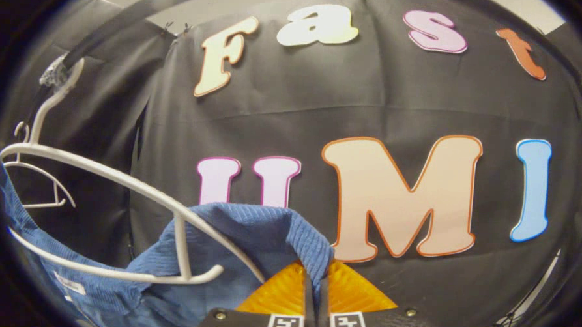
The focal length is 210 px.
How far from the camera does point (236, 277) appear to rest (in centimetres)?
14.9

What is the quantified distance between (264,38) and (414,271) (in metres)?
0.837

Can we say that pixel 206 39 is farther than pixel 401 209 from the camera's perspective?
Yes

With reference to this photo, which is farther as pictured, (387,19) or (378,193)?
(387,19)

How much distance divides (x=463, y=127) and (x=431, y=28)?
385 mm

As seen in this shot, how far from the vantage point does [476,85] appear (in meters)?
0.333

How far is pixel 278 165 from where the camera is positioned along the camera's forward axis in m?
0.481

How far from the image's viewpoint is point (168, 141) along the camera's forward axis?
2.064ft

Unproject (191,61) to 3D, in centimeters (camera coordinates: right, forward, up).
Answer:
(-41.2, 68.0, 46.4)

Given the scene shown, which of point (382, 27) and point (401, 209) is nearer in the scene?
point (401, 209)

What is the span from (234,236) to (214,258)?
1.53 inches

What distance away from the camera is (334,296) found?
8.1 cm

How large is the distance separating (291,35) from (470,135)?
58.4 centimetres

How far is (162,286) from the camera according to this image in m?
0.126

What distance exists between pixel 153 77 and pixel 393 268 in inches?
43.30

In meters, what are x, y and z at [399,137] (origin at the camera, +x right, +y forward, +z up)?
(0.222, 0.383, 0.064)

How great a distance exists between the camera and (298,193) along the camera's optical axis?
451mm

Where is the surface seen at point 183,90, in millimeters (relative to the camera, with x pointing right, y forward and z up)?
(-408, 661, 309)

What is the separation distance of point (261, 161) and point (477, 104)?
558mm

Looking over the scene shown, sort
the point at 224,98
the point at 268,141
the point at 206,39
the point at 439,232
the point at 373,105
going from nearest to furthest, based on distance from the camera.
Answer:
1. the point at 439,232
2. the point at 373,105
3. the point at 268,141
4. the point at 224,98
5. the point at 206,39

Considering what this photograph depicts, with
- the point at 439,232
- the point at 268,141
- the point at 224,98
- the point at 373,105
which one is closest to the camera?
the point at 439,232

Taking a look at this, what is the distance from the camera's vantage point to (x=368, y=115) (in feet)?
1.365

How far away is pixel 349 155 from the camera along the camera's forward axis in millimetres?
414
